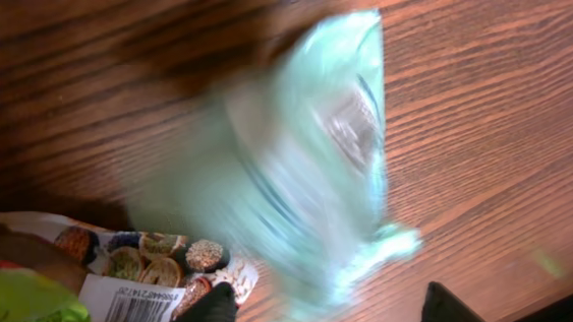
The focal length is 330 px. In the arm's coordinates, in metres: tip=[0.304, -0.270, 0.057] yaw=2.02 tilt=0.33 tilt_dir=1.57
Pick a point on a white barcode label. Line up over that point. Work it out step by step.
White barcode label: at (131, 306)
Where the gripper would land: (278, 179)
Error right in the picture ~ -0.064 m
Error up in the picture ~ -0.030 m
Picture right, in the arm's axes = (cos(yaw), sin(yaw)) = (cos(2.02), sin(2.02)) = (-0.434, 0.901)
Picture up, in the arm's axes = (-sin(yaw), cos(yaw)) = (-0.901, -0.434)
Move = error right * picture right + error up * picture up = -0.064 * (-0.434, 0.901) + (-0.030) * (-0.901, -0.434) = (0.055, -0.045) m
Target = tip + move = (0.304, -0.270) + (0.055, -0.045) = (0.359, -0.315) m
Distance to move = sqrt(0.055**2 + (-0.045)**2) = 0.071 m
Lined up to begin with (within 0.02 m)? 0.071 >= 0.02, so no
